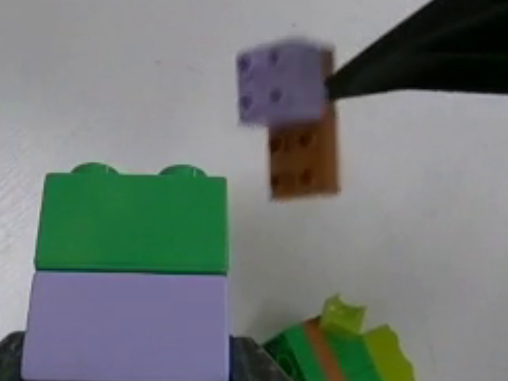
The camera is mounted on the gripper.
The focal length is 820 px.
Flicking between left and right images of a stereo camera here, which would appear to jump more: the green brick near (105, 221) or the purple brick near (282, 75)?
the green brick
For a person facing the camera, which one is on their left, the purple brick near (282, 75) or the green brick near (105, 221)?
the purple brick
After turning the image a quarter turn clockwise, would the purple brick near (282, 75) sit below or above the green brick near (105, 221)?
below
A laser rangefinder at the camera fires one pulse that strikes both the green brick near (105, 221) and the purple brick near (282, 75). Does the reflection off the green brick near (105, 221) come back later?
no
